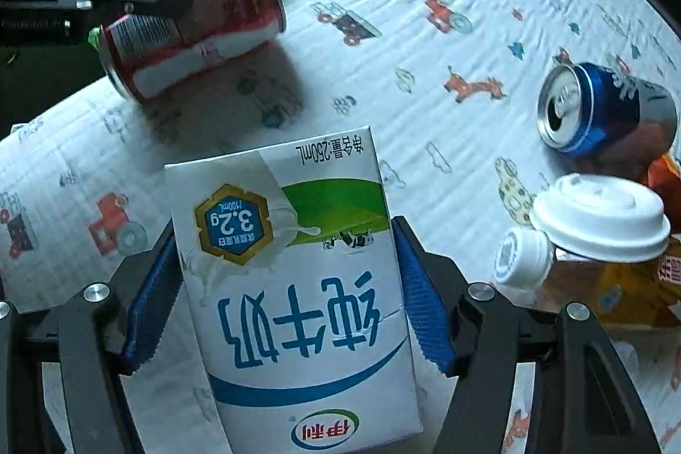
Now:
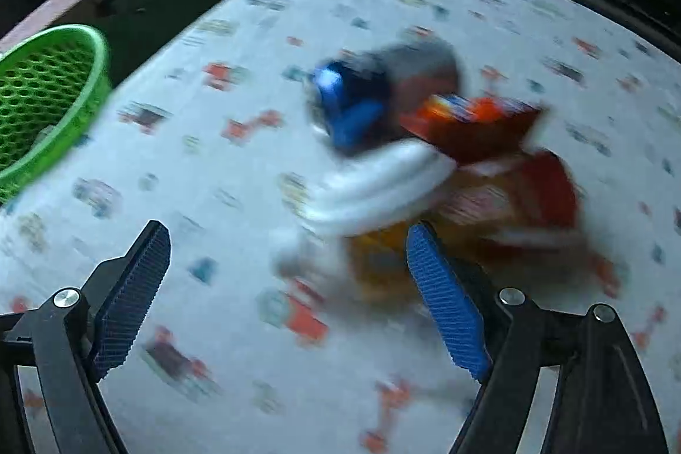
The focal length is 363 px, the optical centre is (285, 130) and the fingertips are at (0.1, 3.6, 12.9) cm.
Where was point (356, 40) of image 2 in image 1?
[572, 43]
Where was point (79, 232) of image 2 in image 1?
[232, 136]
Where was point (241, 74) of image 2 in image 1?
[463, 23]
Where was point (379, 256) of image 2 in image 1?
[608, 290]
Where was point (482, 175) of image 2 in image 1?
[677, 241]
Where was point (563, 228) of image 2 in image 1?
out of view
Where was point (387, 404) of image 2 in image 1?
[513, 432]
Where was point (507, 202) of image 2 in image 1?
out of view
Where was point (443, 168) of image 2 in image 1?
[665, 225]
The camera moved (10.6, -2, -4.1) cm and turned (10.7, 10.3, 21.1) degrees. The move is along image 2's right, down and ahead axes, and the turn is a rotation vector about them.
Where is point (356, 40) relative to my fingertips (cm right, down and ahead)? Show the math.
In image 1: (572, 43)
Lens distortion: too large to triangulate
Depth ≈ 35.0 cm
Right of the camera ≈ 7.2 cm
Down from the camera ≈ -9.0 cm
From the fingertips = (right, down, depth) - fingertips = (7.2, -9.0, 35.0) - (0.1, 3.6, 12.9) = (7.1, -12.6, 22.1) cm
Is that point where the fingertips would close? no
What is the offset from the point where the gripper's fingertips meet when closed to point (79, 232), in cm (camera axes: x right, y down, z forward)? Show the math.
In image 1: (232, 136)
Lens distortion: too large to triangulate
Depth ≈ 24.8 cm
Right of the camera ≈ -16.5 cm
Down from the camera ≈ 8.2 cm
From the fingertips = (right, down, depth) - fingertips = (-16.5, 8.2, 24.8) - (0.1, 3.6, 12.9) = (-16.6, 4.6, 11.9) cm
Is that point where the fingertips would close? no
